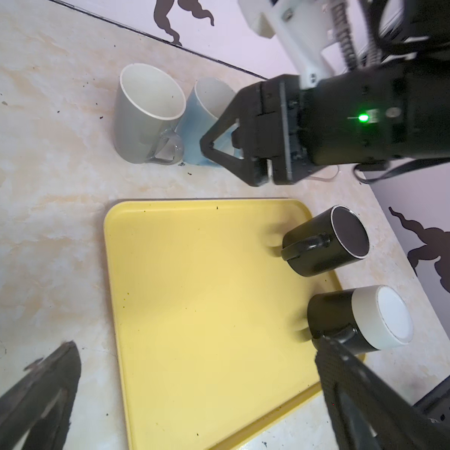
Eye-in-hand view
In the unaltered camera image, is the black mug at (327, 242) to the left or right of the gripper? Answer in JSON. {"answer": "right"}
Tapping the black mug on its left edge sends it which way, toward the centre or away from the centre of the image? Answer in JSON. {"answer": "away from the centre"}
